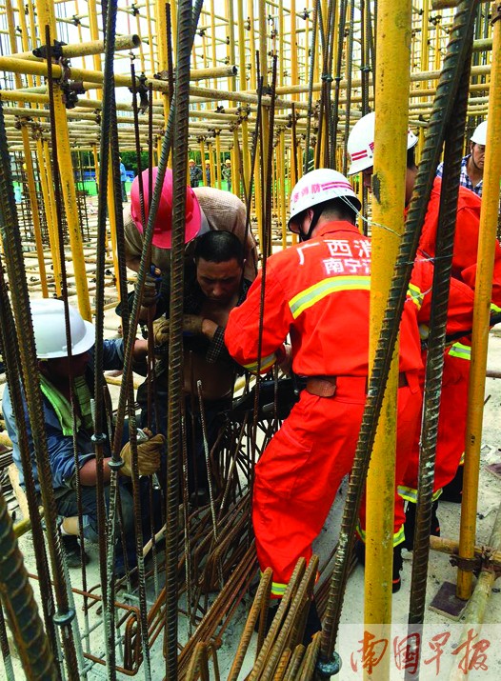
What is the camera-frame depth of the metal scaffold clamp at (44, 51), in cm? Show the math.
Edges: (32, 51), (64, 55)
Actual size across the line of sight ~ 14.3 cm
Size in pixels = sqrt((64 - 32)**2 + (55 - 51)**2) = 32 px
Focal length ~ 530 px
Distance = focal length * actual size / size in pixels = 530 * 14.3 / 32 = 236.8 cm
